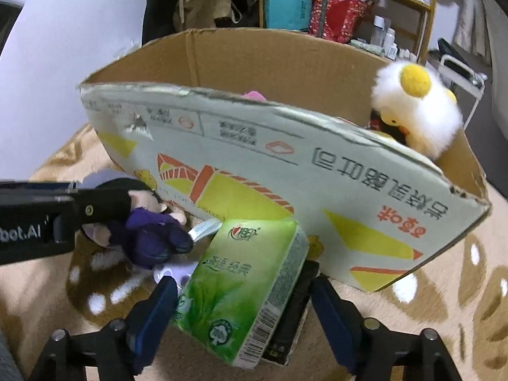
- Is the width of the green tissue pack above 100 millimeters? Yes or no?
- no
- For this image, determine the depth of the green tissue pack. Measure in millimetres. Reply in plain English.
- The depth is 99 millimeters.
